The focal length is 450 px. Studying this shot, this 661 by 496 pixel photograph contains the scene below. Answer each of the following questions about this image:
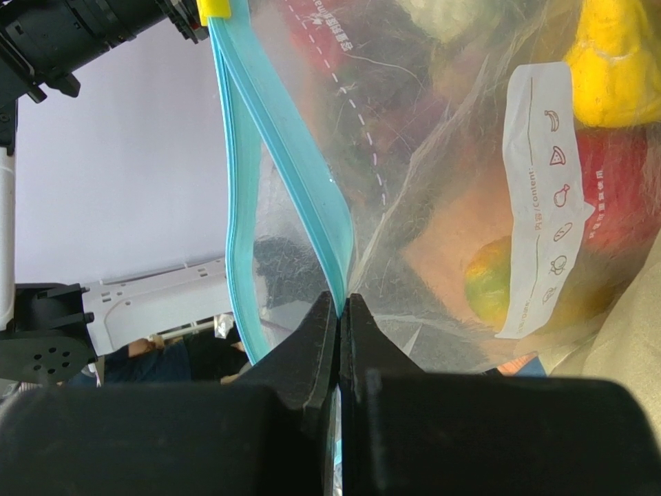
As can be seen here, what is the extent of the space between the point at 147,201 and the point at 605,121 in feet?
2.429

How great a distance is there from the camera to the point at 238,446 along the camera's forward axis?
3.3cm

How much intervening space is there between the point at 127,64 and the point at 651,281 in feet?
2.251

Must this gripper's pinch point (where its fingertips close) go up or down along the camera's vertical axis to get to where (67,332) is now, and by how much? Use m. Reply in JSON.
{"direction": "down", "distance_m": 0.067}

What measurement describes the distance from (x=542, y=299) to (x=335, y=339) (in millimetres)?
142

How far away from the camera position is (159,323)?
0.507m

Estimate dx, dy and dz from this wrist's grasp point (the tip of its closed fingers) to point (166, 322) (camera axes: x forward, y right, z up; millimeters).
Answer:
(363, -190, -69)

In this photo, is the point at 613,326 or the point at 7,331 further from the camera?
the point at 7,331

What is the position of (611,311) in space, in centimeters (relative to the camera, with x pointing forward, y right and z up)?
(22.6, 14.7, -3.3)

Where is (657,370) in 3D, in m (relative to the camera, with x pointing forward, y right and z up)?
(0.179, 0.135, -0.051)

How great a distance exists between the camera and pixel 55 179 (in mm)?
695

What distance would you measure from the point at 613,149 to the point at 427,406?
0.659 feet

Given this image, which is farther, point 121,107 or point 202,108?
point 202,108

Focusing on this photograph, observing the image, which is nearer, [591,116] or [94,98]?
[591,116]

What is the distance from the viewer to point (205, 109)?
2.401 ft

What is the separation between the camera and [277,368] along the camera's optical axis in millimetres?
83

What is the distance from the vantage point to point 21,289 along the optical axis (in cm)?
46.3

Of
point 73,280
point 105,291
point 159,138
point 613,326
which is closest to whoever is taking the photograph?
point 613,326

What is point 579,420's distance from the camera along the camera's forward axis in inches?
1.24

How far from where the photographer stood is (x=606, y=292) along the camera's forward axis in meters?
0.226

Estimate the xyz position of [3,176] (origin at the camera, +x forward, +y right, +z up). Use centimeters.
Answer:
(35.3, -25.9, 5.6)

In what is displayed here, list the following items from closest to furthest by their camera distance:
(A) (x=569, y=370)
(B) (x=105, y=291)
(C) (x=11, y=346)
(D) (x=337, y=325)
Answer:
1. (D) (x=337, y=325)
2. (A) (x=569, y=370)
3. (C) (x=11, y=346)
4. (B) (x=105, y=291)

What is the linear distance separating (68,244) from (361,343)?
31.89 inches

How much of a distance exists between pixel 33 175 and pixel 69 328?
359 mm

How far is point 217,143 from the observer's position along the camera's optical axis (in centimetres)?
77.6

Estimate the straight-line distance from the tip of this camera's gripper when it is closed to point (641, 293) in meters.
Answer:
0.148

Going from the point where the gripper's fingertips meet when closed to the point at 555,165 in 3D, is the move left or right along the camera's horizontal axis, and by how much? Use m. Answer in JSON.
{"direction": "right", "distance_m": 0.091}
